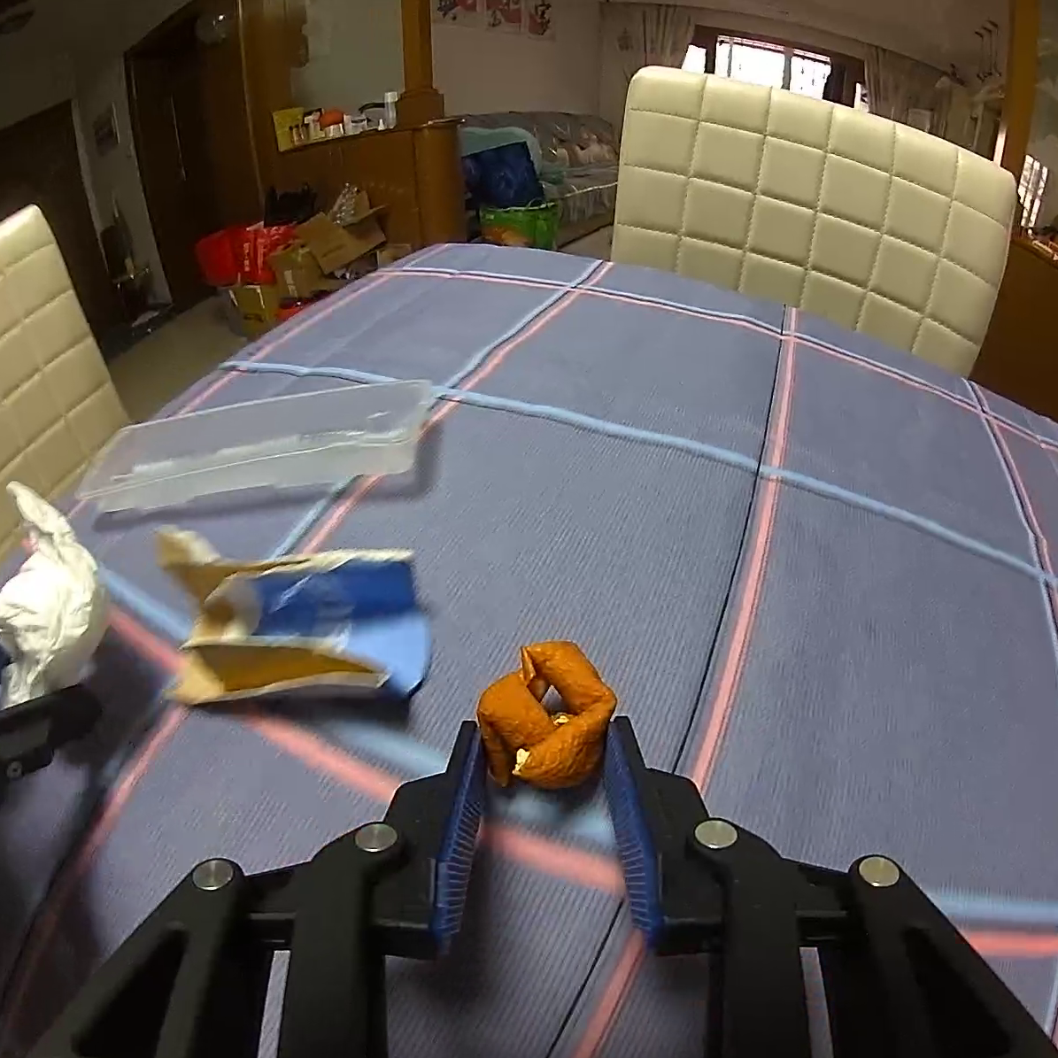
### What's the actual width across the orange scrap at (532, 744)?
2.9 cm

